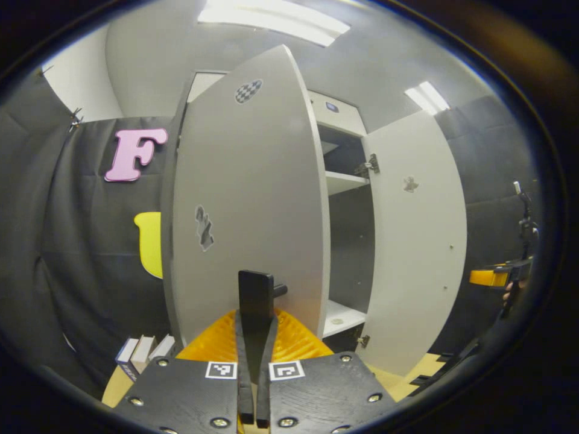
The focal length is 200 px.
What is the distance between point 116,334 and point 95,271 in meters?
0.300

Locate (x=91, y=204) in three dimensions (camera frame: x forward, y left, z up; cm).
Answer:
(39.1, 65.8, 5.5)

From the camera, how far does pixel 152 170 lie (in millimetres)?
537

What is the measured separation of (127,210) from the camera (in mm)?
476

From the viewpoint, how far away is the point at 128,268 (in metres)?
0.448

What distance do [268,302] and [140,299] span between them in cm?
64.2

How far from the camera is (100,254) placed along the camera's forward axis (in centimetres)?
39.7

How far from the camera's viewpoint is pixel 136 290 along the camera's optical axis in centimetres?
44.8

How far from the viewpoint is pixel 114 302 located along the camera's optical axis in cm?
39.3

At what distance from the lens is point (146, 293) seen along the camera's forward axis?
0.467m

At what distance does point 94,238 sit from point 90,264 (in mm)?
112

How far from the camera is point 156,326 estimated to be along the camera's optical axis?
0.451m

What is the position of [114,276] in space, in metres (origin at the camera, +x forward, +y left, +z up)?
(0.414, 0.571, -0.236)

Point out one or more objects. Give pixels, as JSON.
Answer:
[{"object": "shoe cabinet", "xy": [343, 181]}]
